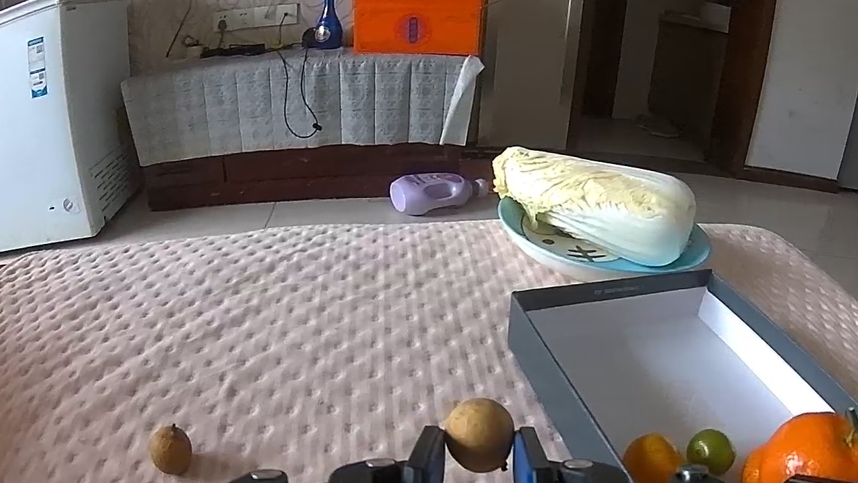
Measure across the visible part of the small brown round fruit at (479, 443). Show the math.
True span: about 2.3 cm
Edges: (479, 398), (479, 472)
Span in the image = 472 - 398 = 74 px
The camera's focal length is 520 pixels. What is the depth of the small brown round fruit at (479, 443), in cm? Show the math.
Depth = focal length * true span / span in the image = 520 * 2.3 / 74 = 16.2 cm
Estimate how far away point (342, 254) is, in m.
0.445
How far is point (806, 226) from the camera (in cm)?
206.4
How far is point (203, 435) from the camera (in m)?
0.266
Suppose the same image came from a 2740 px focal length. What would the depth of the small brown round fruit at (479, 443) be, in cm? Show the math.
Depth = focal length * true span / span in the image = 2740 * 2.3 / 74 = 85.2 cm
